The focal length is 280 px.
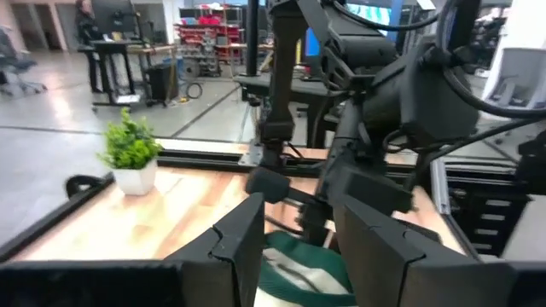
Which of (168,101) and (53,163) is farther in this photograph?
(168,101)

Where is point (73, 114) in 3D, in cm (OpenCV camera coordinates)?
(-272.3, -56.3, 369.6)

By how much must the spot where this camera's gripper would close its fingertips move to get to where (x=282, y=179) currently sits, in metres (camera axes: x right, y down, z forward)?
(-0.003, 0.002, 0.139)

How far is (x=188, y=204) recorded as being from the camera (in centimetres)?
57.6

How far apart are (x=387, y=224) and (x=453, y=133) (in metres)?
0.149

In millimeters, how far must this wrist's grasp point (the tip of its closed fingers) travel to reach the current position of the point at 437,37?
169

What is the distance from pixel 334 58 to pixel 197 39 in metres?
5.172

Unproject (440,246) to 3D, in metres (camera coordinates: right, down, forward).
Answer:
(0.039, 0.021, 0.065)

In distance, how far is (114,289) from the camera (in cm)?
3.6

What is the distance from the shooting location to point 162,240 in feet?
1.565

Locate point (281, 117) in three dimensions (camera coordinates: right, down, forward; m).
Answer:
(0.013, -0.088, 0.624)

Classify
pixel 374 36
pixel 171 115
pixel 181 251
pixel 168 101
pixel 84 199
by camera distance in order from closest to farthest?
1. pixel 181 251
2. pixel 374 36
3. pixel 84 199
4. pixel 171 115
5. pixel 168 101

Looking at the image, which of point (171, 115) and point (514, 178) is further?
point (171, 115)

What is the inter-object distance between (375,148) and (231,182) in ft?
1.520

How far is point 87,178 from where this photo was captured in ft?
1.968

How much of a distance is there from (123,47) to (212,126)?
1.625 meters

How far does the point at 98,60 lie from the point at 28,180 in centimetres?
205.2

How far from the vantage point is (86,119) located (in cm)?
353.1

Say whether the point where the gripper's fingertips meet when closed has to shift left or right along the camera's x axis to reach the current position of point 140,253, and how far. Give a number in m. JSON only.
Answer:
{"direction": "left", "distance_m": 0.231}

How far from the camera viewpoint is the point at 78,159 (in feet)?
8.448

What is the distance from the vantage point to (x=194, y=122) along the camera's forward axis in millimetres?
3452

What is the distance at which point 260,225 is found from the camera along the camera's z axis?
0.090 m

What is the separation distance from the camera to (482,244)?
680 mm

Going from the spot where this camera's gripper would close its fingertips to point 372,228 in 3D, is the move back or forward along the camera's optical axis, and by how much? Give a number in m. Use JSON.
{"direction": "back", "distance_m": 0.035}

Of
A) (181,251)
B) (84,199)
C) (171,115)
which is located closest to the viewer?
(181,251)

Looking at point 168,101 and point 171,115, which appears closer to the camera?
point 171,115

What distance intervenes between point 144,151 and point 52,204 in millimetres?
1981
